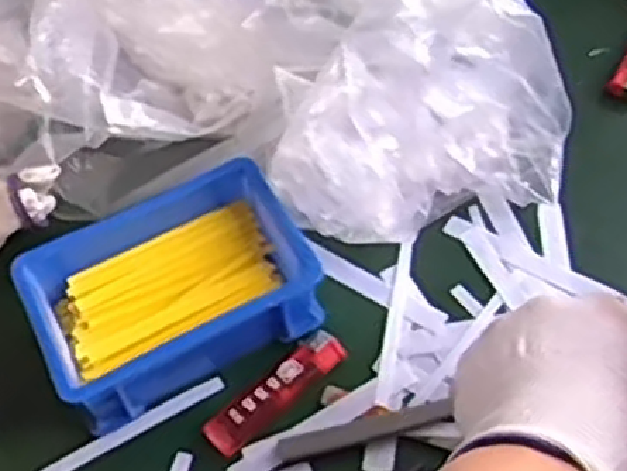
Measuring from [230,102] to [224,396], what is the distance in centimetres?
18.2

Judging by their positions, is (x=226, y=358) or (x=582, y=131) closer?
(x=226, y=358)

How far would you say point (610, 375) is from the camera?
0.346 metres

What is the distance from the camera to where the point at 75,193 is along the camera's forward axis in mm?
577

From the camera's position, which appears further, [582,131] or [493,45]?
[582,131]

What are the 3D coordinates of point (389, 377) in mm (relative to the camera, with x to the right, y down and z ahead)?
(41, 76, 505)

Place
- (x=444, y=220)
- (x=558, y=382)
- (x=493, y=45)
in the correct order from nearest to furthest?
(x=558, y=382) < (x=493, y=45) < (x=444, y=220)

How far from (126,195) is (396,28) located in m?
0.195

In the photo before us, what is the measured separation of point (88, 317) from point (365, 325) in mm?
153

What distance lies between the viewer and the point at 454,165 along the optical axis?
54.5 centimetres

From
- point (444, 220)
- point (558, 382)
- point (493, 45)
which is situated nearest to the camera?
point (558, 382)

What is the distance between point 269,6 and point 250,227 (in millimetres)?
153

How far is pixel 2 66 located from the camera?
56.2 cm

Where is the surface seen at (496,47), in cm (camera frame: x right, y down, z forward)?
(10.1, -10.4, 50.9)

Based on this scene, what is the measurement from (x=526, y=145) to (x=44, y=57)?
0.932 feet

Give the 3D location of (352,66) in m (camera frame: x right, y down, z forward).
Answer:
(0.021, -0.091, 0.496)

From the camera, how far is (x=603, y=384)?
34.3 cm

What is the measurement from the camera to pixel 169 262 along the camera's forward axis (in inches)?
20.55

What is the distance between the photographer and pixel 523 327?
0.376m

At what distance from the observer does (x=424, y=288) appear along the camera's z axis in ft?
1.759

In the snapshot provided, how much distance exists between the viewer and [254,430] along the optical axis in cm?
48.6

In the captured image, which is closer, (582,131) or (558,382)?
(558,382)

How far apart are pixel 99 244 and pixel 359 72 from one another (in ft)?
0.572
